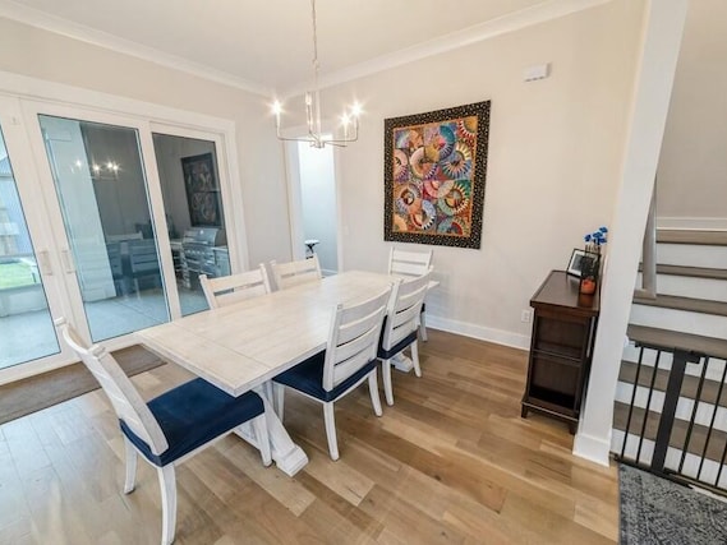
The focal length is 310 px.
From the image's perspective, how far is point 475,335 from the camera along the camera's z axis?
3153 millimetres

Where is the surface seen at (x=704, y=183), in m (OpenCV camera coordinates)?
(2.97, -0.78, 2.53)

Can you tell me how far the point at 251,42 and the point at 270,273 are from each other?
105 inches

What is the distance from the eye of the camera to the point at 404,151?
3.22 metres

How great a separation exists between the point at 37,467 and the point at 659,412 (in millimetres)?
3585

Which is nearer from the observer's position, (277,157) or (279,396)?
(279,396)

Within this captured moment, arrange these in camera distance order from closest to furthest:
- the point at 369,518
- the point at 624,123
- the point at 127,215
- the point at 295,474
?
the point at 369,518 < the point at 295,474 < the point at 624,123 < the point at 127,215

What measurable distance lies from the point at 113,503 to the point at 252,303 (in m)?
1.19

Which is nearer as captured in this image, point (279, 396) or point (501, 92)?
point (279, 396)

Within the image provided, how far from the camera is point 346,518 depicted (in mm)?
1418

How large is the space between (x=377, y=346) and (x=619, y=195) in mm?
1525

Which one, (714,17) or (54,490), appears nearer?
(54,490)

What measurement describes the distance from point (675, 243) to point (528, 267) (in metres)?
0.99

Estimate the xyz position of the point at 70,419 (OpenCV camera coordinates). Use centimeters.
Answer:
(-199, 100, 221)

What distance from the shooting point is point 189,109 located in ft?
11.4

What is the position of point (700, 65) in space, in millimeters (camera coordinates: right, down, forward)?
(2784, -1703, 2394)

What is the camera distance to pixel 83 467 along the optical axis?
1791 mm

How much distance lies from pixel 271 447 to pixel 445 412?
1.12m

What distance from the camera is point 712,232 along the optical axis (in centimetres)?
247

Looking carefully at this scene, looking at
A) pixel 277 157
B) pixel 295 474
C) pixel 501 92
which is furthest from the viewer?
pixel 277 157

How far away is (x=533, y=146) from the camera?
2.55 meters

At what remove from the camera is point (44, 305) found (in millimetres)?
2838

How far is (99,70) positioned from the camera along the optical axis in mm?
2874
